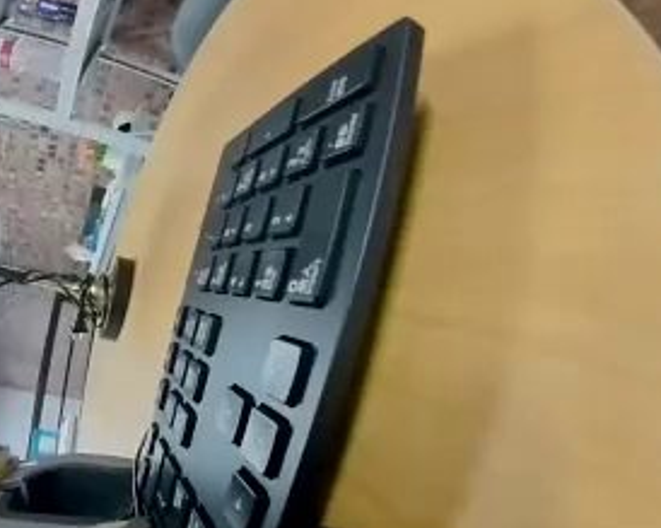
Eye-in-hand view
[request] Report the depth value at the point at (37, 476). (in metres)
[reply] 0.154 m
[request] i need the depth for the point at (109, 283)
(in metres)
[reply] 0.447 m
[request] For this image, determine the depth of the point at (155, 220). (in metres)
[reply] 0.427 m
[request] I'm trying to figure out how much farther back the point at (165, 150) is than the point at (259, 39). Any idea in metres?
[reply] 0.221 m
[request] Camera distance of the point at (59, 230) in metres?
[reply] 2.226 m
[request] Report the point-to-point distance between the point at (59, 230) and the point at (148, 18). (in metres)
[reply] 1.692 m
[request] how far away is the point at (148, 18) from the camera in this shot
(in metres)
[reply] 1.358 m
